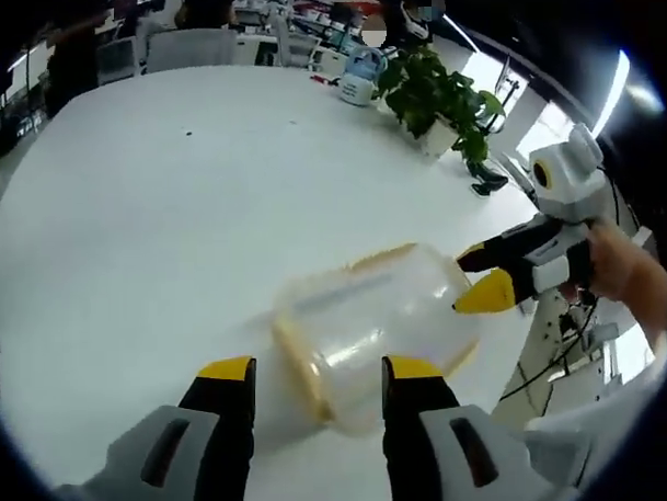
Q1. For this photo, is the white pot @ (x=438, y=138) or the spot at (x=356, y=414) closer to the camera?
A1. The spot at (x=356, y=414).

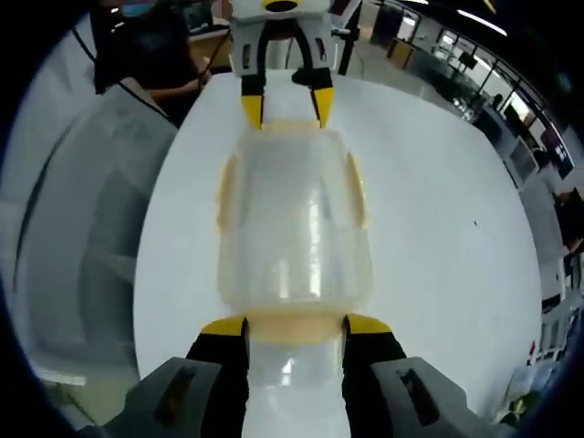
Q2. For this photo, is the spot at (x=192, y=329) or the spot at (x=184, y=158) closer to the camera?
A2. The spot at (x=192, y=329).

